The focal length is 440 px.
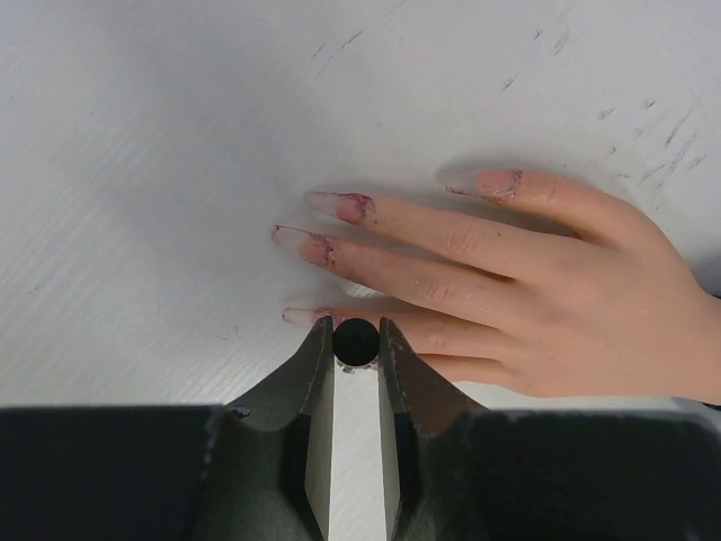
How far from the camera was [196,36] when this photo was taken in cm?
14.3

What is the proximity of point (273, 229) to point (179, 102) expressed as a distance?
5.3cm

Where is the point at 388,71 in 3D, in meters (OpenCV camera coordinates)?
(0.009, -0.075, 0.160)

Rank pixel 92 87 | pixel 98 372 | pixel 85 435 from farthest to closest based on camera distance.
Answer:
pixel 98 372, pixel 92 87, pixel 85 435

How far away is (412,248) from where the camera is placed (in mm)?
169

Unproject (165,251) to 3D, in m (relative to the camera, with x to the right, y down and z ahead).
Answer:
(-0.071, -0.009, 0.158)

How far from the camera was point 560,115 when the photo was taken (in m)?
0.180

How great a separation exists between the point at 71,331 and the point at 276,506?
0.451 ft

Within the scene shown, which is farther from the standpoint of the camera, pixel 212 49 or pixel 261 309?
pixel 261 309

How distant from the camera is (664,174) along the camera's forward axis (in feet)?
0.654

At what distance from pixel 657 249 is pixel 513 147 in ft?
0.223

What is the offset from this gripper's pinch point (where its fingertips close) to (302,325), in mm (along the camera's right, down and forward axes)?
(-22, 2, 25)

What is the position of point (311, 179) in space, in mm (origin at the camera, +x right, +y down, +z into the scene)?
(-19, -36, 163)

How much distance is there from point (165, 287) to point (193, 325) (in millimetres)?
17

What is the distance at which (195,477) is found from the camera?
3.2cm

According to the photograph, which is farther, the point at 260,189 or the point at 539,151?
the point at 539,151

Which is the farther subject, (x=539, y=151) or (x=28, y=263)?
(x=539, y=151)

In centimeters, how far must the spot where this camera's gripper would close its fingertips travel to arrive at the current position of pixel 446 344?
4.1

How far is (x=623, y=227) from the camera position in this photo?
0.165 metres

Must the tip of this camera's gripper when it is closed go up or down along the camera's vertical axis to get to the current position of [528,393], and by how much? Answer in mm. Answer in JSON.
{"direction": "down", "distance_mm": 32}

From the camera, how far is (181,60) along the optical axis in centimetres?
14.4

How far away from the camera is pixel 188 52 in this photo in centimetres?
14.4

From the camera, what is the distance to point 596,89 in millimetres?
181

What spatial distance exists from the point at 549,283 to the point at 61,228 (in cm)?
17.0

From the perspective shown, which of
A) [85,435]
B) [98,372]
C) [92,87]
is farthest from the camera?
[98,372]

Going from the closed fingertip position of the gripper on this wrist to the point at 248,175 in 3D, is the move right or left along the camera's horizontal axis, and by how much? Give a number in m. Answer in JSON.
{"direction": "left", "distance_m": 0.039}
